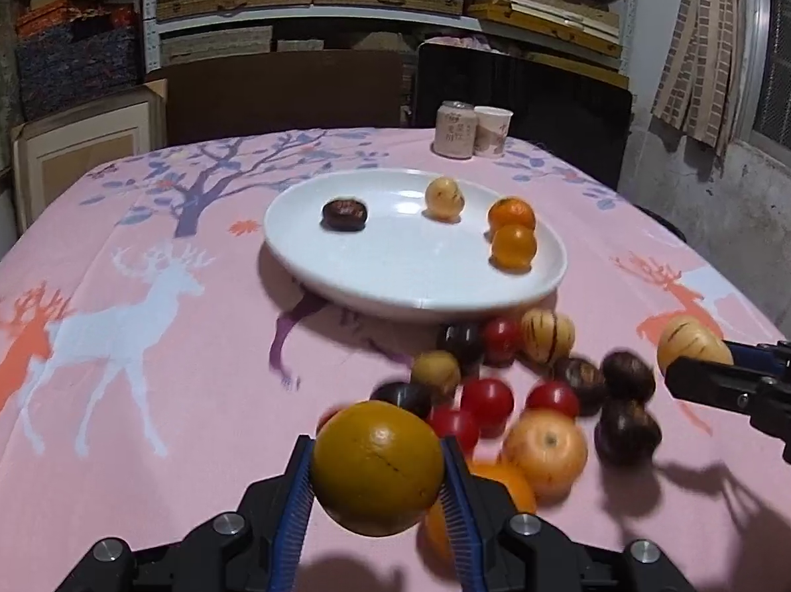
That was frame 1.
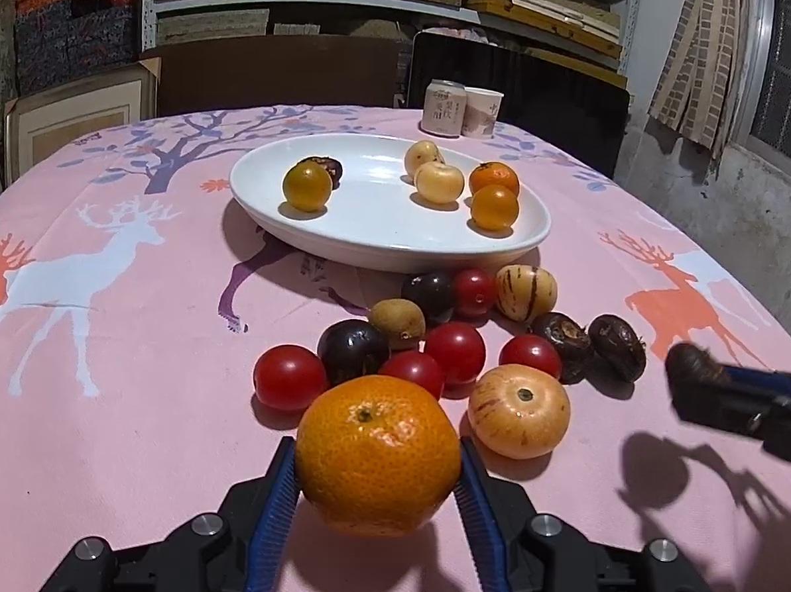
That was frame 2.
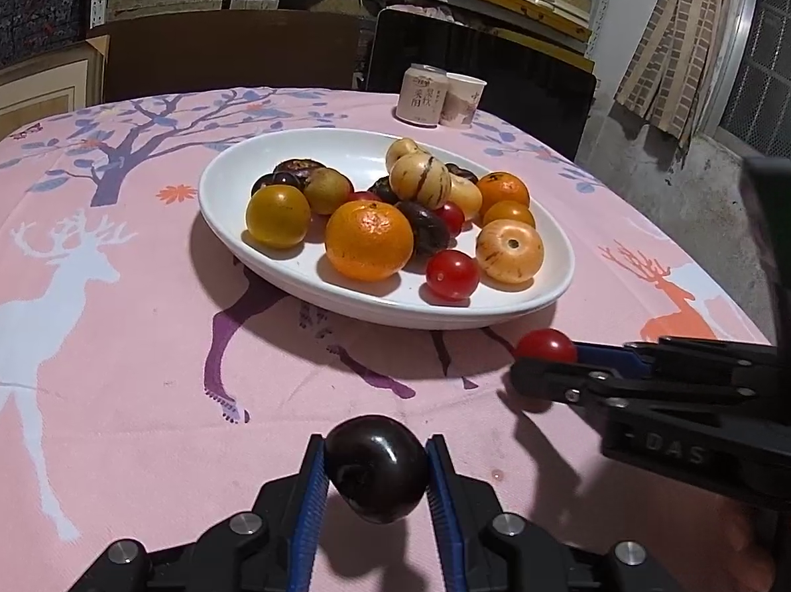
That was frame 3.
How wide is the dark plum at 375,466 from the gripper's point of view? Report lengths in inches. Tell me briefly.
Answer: I'd say 1.1 inches.
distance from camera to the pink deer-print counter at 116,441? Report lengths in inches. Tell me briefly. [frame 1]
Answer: Its depth is about 7.4 inches.
